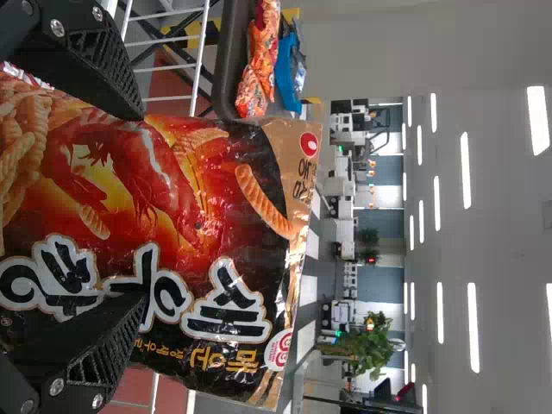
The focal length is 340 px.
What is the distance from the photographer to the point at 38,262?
0.533 ft

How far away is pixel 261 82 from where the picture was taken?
44.67 inches

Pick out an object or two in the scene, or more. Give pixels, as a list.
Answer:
- leafy plant (366, 346)

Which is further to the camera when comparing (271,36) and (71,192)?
(271,36)

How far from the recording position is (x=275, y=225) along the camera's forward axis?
181mm

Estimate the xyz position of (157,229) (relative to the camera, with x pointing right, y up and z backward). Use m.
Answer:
(-0.061, -0.012, -0.170)

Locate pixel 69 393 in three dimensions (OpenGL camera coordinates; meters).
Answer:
(-0.061, -0.055, -0.098)

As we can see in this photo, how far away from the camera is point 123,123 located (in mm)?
175

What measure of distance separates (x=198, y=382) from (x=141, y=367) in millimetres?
33

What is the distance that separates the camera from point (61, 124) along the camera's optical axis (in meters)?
0.172

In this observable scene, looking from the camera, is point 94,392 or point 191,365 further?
point 191,365

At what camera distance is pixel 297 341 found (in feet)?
17.968

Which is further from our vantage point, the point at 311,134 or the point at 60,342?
the point at 311,134

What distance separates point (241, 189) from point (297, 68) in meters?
1.551

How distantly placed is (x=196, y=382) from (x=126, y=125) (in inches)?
5.55

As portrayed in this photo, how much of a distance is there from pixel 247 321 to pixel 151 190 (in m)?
0.083

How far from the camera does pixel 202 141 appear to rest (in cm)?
17.8

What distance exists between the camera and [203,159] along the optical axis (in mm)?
177
